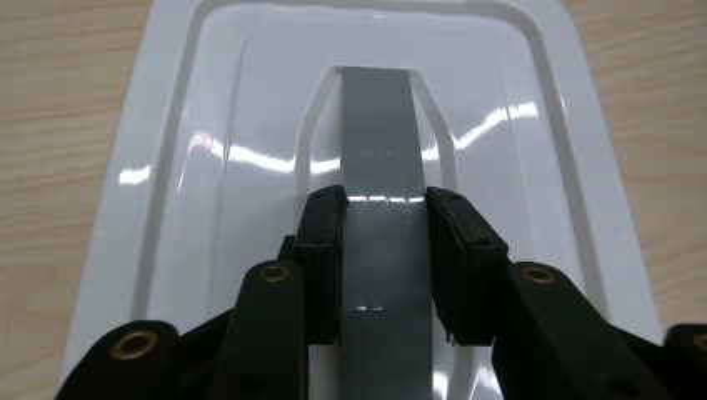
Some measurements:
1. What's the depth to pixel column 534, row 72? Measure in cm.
15.5 cm
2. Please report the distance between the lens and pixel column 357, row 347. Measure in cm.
8.8 cm
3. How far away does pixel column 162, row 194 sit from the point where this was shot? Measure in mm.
128 mm
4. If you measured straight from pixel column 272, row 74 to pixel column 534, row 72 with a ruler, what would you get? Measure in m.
0.111 m
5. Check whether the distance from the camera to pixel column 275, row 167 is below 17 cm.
yes
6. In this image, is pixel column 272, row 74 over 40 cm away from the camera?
no
